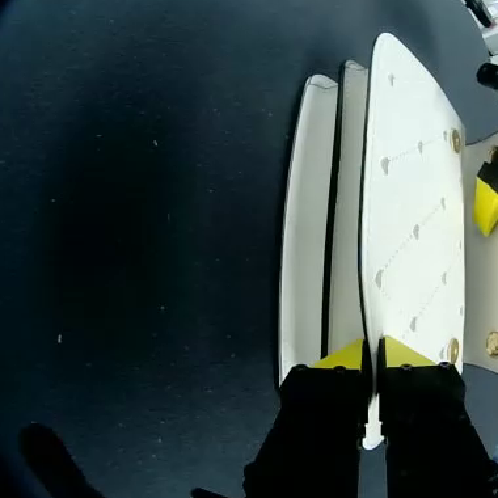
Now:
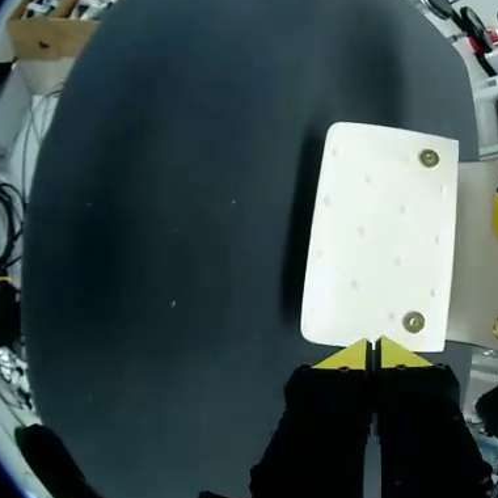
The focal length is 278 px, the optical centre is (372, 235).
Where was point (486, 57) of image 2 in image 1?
[484, 36]
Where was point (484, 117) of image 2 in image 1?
hidden
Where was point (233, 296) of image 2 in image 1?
[159, 324]
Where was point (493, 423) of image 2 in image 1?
out of view
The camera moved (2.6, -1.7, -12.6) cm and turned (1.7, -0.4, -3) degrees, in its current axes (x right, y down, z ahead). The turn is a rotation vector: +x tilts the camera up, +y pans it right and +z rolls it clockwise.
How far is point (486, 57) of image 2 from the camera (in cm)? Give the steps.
In image 1: (484, 36)
Lens distortion: too large to triangulate
Depth by eye ~ 285.8 cm
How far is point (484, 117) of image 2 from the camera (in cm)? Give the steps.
In image 1: hidden, so can't triangulate
Depth by eye ~ 261.6 cm
